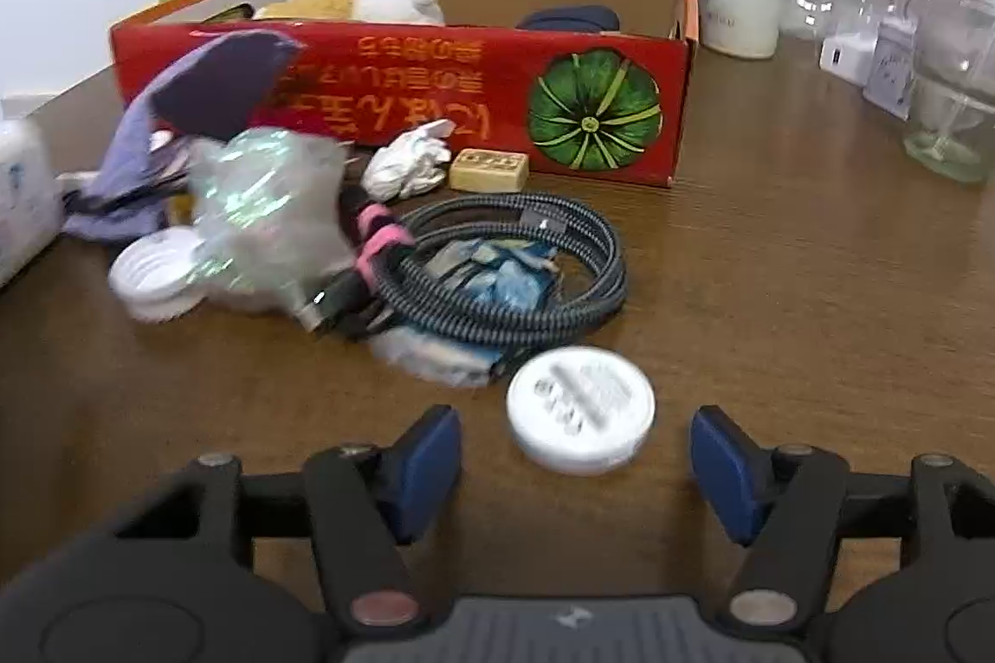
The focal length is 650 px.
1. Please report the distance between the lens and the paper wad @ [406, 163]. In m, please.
About 0.262 meters
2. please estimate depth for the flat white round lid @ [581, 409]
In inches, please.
About 6.8 inches
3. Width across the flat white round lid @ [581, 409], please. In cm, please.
About 4.1 centimeters
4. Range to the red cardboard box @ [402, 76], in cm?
About 27.5 centimeters
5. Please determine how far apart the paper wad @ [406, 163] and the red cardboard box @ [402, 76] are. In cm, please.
About 4.5 centimeters
